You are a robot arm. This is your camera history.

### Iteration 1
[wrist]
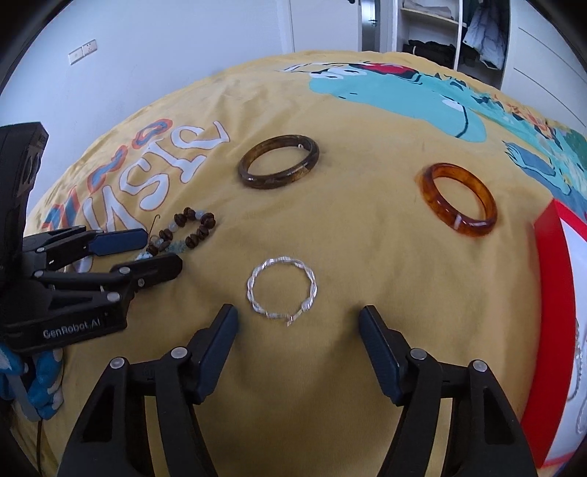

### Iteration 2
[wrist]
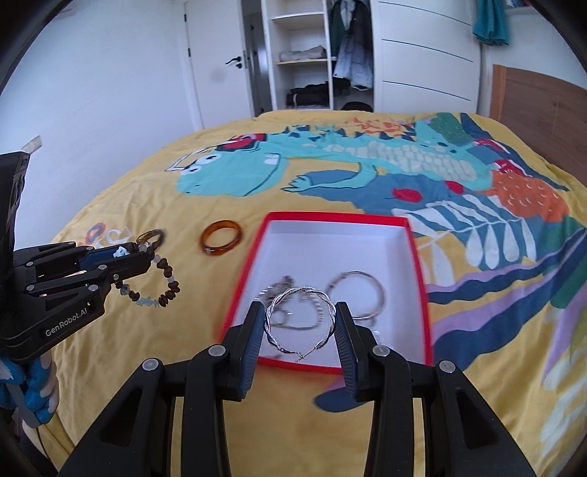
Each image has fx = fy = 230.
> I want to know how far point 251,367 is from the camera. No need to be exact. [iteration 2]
Maybe 77 millimeters.
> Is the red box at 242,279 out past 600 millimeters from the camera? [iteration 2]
no
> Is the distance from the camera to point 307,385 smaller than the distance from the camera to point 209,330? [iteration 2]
yes
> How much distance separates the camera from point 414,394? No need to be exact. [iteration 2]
That's 61 millimeters.
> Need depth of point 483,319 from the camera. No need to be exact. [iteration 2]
199 millimeters or so.
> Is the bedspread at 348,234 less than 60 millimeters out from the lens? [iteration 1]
no
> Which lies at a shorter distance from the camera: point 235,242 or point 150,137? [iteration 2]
Point 235,242 is nearer the lens.
